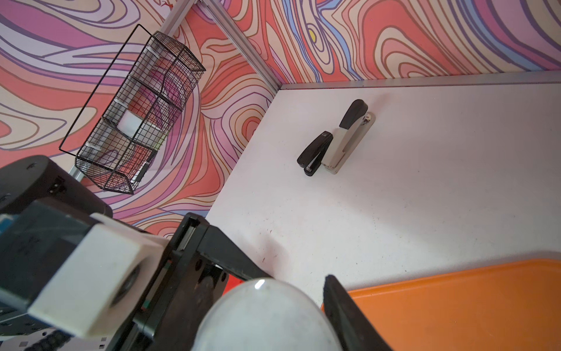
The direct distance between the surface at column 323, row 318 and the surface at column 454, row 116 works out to forty-three centimetres.
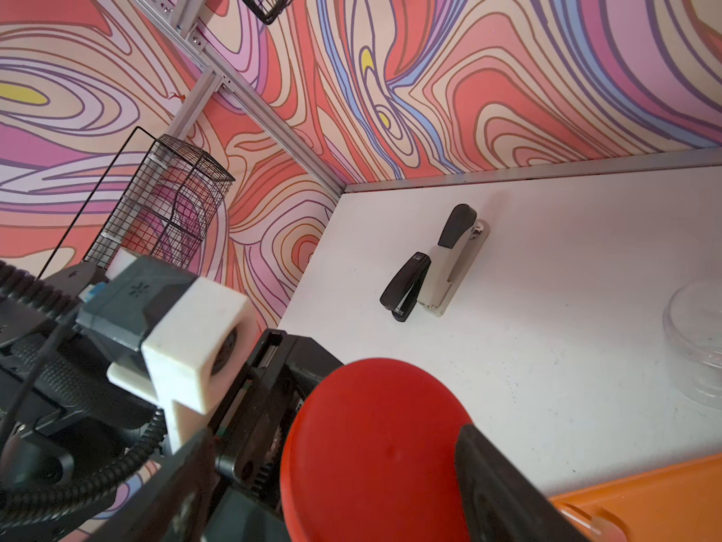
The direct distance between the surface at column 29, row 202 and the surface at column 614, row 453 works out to eighty-three centimetres.
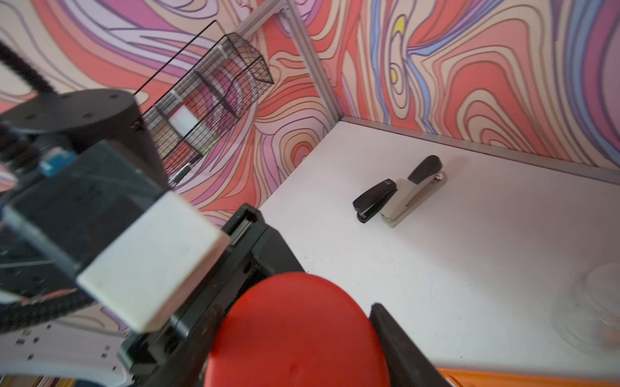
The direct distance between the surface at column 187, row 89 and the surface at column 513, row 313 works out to seventy-three centimetres.
